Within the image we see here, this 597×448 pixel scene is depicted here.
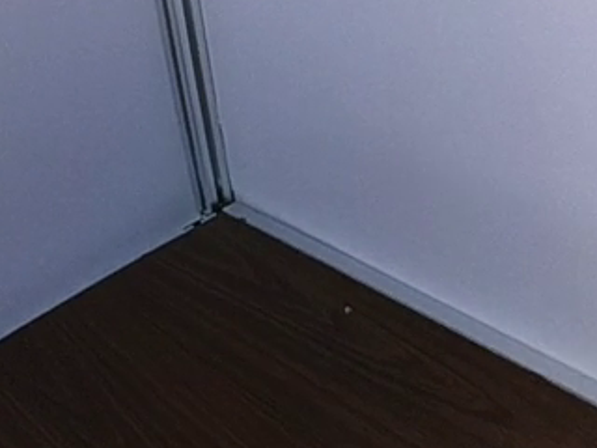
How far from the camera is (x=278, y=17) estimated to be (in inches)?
19.95

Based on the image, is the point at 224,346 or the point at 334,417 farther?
the point at 224,346

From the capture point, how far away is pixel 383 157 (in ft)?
1.61

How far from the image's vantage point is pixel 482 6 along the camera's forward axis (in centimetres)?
36.5

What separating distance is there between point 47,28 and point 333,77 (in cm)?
25.1

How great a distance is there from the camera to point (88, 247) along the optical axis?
0.61 meters

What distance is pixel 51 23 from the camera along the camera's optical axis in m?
0.51

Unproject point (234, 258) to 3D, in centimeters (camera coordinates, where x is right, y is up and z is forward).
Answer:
(-5.8, -3.1, 56.5)

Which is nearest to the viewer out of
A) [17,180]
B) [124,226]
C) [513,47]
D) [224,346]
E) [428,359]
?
[513,47]

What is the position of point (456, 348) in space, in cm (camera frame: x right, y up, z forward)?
(11.4, -8.8, 44.0)

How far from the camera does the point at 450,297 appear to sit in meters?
0.50

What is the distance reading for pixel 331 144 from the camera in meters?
0.53

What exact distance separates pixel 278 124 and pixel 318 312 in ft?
0.59

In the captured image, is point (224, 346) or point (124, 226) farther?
point (124, 226)

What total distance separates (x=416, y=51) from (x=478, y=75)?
0.05 meters

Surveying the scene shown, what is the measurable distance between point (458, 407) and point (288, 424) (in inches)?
4.43

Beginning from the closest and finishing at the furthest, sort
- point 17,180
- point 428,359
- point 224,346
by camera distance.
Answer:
point 428,359
point 224,346
point 17,180

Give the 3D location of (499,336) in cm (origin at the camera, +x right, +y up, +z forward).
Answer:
(15.4, -8.5, 46.3)

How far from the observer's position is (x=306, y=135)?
1.794 feet

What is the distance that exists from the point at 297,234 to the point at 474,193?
206mm

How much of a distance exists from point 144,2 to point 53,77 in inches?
4.44

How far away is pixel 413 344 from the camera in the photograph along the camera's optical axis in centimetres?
44.9

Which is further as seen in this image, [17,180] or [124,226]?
[124,226]
